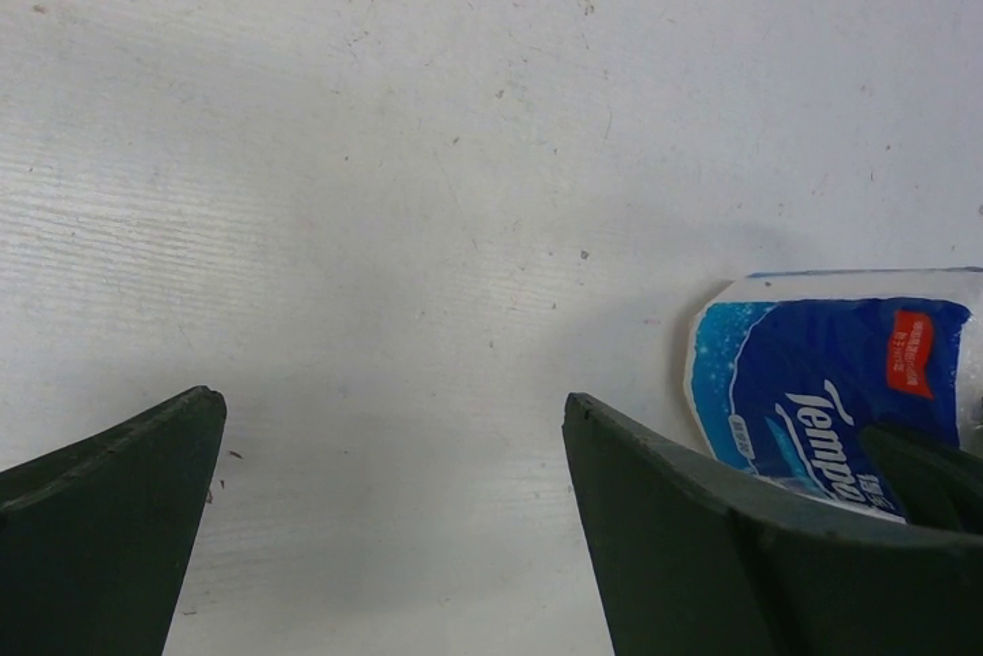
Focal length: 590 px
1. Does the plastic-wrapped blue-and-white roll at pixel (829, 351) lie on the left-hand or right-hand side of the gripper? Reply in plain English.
Relative to the end effector, the plastic-wrapped blue-and-white roll at pixel (829, 351) falls on the right.
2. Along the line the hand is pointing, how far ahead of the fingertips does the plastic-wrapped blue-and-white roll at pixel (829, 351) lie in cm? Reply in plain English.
Measured along the approach axis, the fingertips are short of the plastic-wrapped blue-and-white roll at pixel (829, 351) by 6.4cm.
